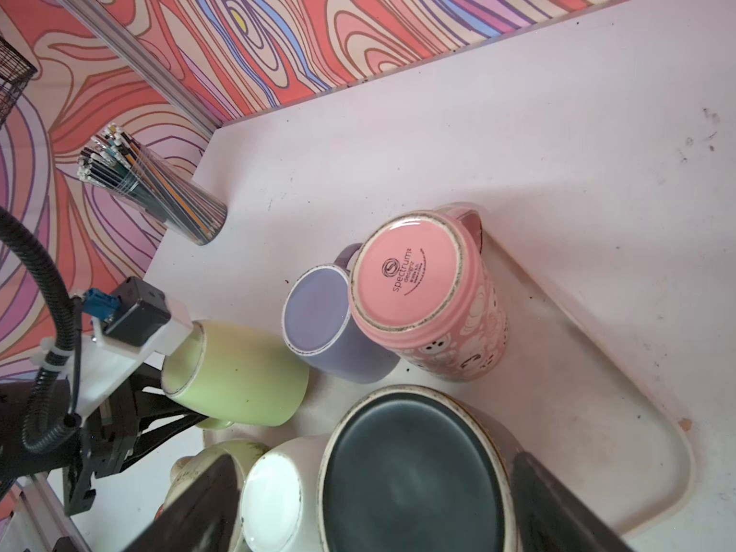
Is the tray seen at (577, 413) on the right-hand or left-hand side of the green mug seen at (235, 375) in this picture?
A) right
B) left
A

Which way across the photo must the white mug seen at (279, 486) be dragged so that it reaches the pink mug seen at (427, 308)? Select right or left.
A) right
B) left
A

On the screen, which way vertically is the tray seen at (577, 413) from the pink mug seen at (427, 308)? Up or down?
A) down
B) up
A

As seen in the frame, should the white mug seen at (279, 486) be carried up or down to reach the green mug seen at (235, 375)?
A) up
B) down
A

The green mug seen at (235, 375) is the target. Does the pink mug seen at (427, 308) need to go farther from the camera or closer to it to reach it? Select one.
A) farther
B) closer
A

